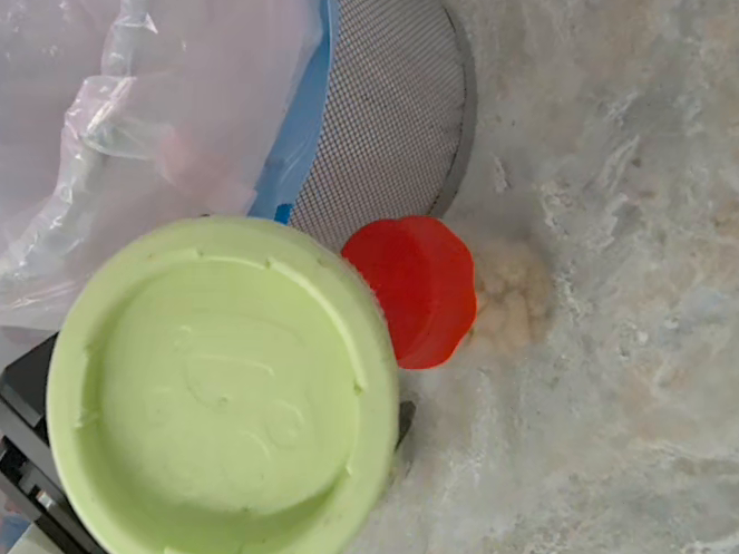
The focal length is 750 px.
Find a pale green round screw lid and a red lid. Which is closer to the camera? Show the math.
Pale green round screw lid: at (226, 380), depth ≈ 16.5 cm
Red lid: at (412, 260), depth ≈ 35.7 cm
Compare the depths: 16.5 < 35.7
Answer: pale green round screw lid
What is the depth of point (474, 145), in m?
0.482
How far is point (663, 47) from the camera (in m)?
0.409
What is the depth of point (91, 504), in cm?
16.1
